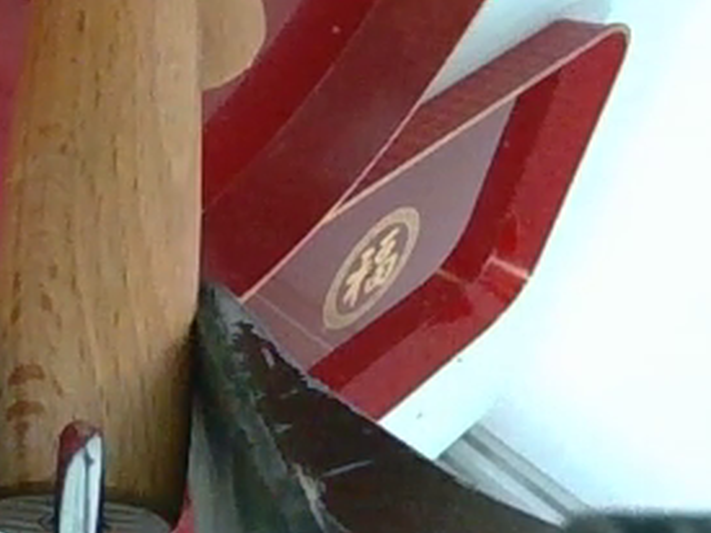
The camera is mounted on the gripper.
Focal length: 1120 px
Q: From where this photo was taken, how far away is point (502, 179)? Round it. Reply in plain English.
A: About 20 inches.
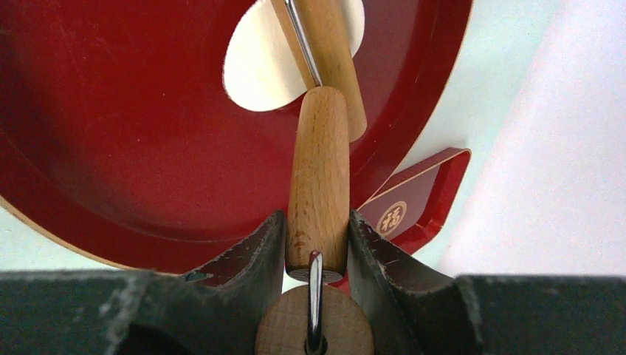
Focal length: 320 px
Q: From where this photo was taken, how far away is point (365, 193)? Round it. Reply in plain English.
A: About 11 inches.
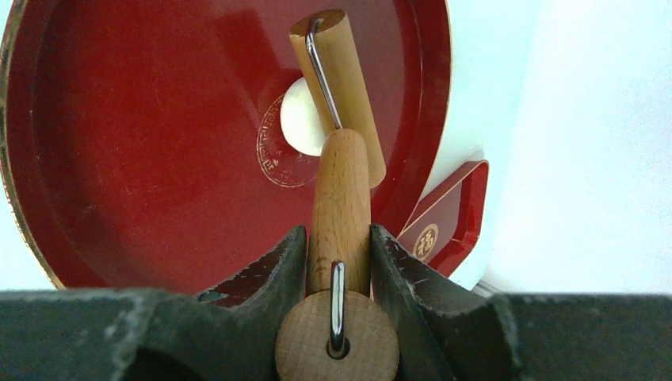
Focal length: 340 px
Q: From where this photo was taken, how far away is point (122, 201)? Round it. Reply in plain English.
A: About 7 inches.
